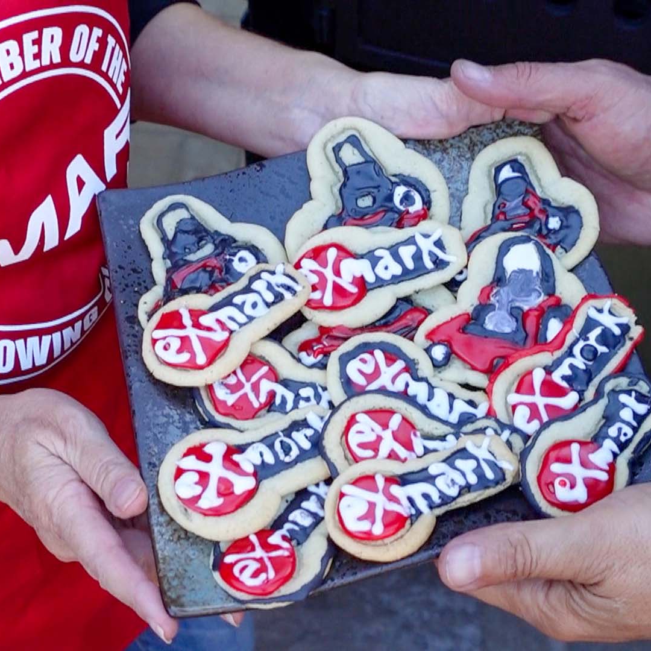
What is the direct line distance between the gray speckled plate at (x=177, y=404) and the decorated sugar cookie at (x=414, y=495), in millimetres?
approximately 132 mm
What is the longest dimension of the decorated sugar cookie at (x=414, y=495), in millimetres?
approximately 96 mm
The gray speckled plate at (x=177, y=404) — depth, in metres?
approximately 0.711 m
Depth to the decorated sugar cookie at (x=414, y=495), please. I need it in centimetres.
approximately 66.8 cm
